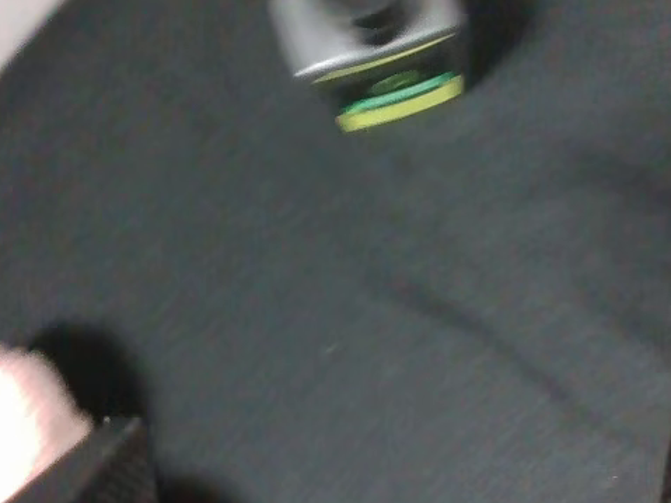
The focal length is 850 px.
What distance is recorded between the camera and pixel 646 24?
0.405m

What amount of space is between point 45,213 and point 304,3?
19.3 centimetres

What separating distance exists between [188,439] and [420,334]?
12.5 cm

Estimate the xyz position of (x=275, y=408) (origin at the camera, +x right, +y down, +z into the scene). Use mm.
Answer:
(-29, 76, 414)

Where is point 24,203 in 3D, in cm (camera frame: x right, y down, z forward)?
(-17.0, -2.6, 47.8)

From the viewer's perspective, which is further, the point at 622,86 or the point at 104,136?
the point at 104,136

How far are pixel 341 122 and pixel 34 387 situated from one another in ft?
0.620

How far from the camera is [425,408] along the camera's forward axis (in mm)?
401

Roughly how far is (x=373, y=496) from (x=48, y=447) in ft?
0.482

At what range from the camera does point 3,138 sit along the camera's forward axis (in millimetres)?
490

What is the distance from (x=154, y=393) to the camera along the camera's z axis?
42.7 centimetres

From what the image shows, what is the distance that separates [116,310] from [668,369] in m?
0.273

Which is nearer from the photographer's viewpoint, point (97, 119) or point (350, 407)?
point (350, 407)

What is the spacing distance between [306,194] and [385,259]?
5.2 cm

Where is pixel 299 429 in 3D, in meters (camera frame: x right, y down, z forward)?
(-0.018, 0.086, 0.410)

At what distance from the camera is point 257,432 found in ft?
1.359

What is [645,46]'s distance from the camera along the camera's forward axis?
1.326 ft

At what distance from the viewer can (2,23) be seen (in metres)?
0.562

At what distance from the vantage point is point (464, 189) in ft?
1.350

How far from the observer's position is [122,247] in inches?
17.82

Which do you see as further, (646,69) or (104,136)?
(104,136)
